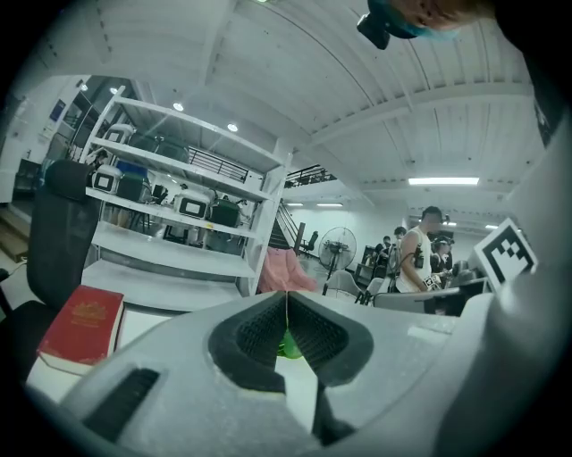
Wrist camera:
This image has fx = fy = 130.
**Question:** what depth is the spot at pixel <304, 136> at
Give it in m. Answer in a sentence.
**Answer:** It's roughly 2.17 metres from the lens.

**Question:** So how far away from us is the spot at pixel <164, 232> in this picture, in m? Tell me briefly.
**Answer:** About 2.26 metres from the camera.

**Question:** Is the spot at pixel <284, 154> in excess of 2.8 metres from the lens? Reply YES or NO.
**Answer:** NO

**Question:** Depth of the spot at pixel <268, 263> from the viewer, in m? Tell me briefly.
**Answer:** Roughly 1.69 metres.

